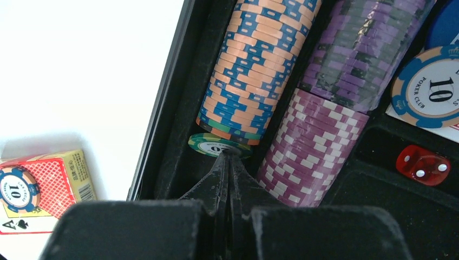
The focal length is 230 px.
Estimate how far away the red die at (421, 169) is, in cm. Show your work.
Physical size ≈ 1.8 cm
Opposite edges: (416, 180), (430, 151)
Apparent size = √((430 - 416)² + (180 - 151)²) = 32 px
Depth = focal length × physical size / apparent size = 230 × 1.8 / 32 = 12.9 cm
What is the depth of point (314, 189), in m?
0.119
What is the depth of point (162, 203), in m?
0.034
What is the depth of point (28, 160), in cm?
18.4
